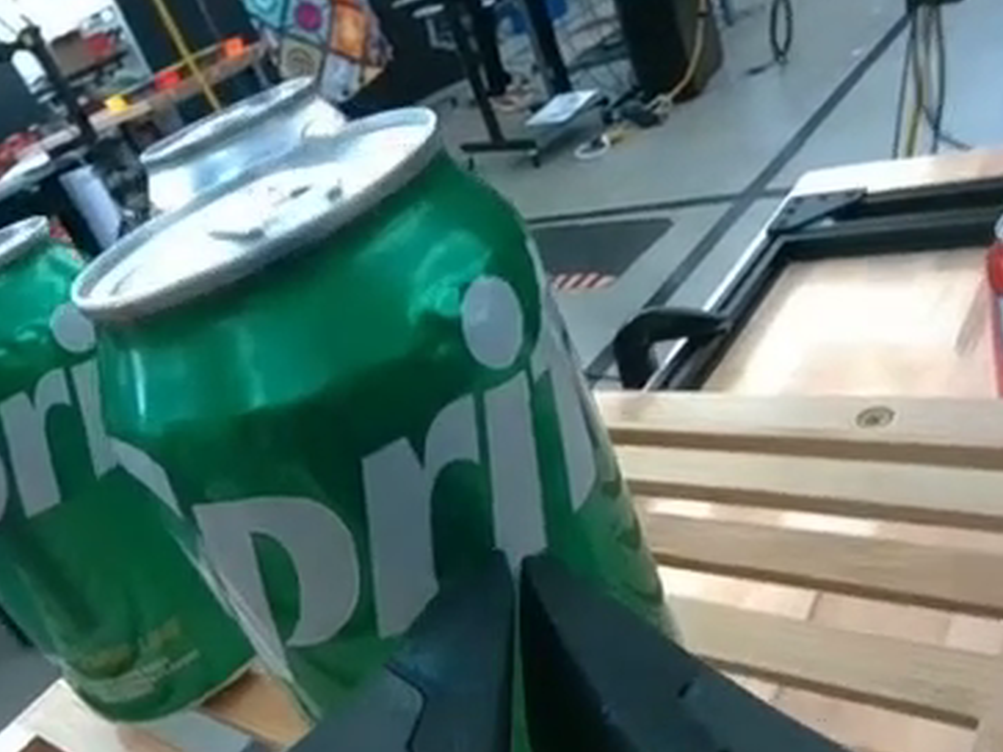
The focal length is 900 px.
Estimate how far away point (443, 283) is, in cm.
10.3
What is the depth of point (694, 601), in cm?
19.9
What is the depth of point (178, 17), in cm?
451.8
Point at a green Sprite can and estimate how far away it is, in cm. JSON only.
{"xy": [344, 385], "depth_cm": 10.0}
